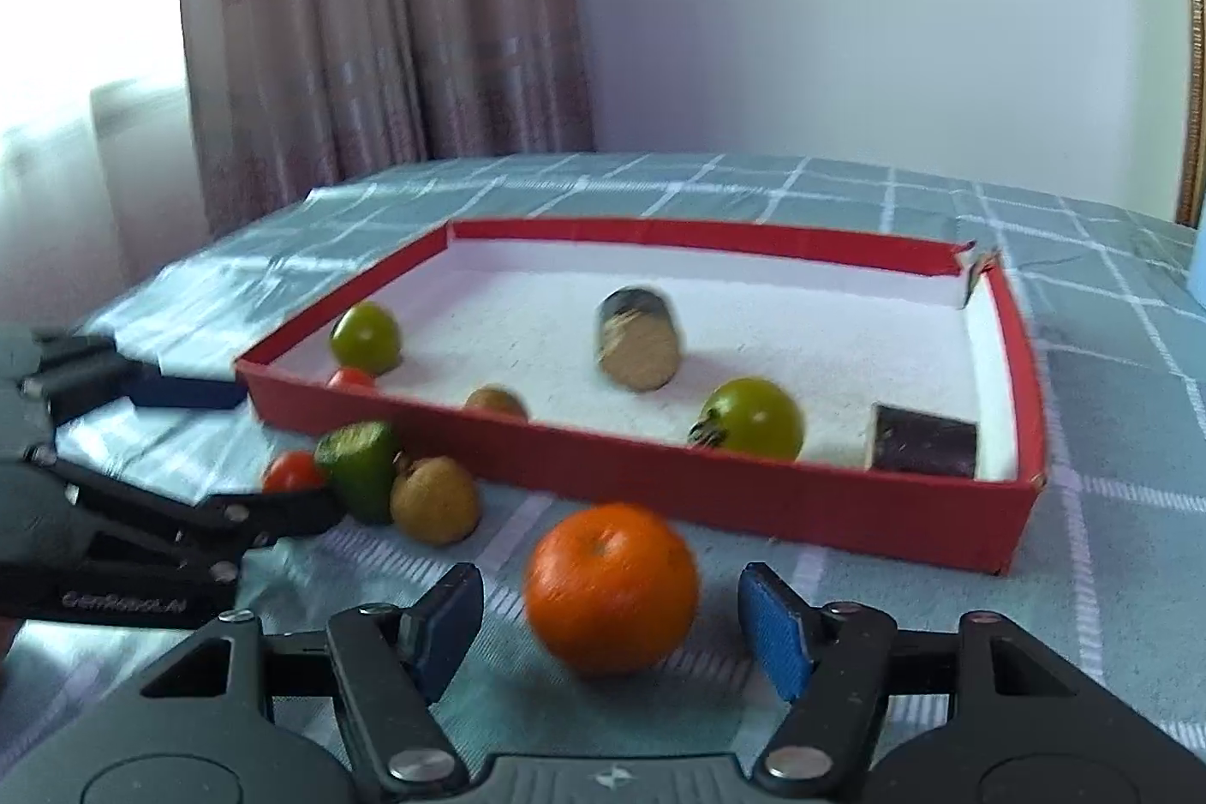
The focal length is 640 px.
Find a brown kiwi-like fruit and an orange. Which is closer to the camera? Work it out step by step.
Brown kiwi-like fruit: at (435, 498), depth ≈ 19.0 cm
Orange: at (611, 588), depth ≈ 12.7 cm
Depths: 12.7 < 19.0
Answer: orange
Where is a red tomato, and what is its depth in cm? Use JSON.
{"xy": [293, 470], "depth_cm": 20.7}
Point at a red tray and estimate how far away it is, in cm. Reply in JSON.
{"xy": [790, 491], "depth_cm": 17.1}
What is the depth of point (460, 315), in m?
0.34
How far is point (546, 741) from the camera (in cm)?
13.6
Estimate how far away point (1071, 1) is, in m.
0.64
